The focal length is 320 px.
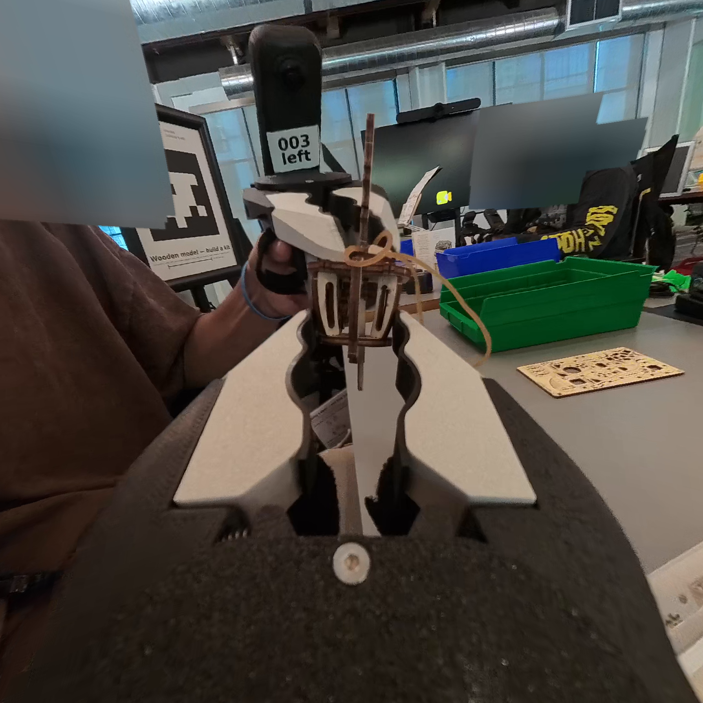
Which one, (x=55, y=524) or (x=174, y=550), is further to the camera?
(x=55, y=524)

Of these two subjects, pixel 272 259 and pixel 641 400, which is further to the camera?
pixel 641 400

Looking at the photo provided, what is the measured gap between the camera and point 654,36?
440.9cm

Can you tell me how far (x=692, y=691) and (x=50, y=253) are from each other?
418 millimetres

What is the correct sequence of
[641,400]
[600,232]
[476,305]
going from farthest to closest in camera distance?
[600,232], [476,305], [641,400]

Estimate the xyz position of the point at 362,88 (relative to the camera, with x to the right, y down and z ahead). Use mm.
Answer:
(183, -3857, 4564)

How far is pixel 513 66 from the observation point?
14.855 feet

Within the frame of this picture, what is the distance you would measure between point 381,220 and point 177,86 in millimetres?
5761

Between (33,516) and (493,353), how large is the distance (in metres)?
0.574

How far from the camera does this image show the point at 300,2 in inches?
104.28

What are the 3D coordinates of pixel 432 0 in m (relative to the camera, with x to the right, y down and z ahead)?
(0.969, -4.107, 3.603)

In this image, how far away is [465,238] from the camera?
142.6 centimetres

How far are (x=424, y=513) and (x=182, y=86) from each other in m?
5.869

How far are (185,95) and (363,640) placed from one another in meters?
5.938

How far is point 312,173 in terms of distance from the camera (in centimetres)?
24.4

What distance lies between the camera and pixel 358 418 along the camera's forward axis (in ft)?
1.420

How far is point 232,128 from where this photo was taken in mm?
4671

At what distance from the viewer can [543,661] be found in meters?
0.041

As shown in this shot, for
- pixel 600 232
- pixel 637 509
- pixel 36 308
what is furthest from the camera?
pixel 600 232

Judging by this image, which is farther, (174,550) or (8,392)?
(8,392)

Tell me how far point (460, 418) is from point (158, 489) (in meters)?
0.069

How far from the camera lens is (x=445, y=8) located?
12.812 ft

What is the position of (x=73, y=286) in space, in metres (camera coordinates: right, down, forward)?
(-0.253, -0.059, 0.293)
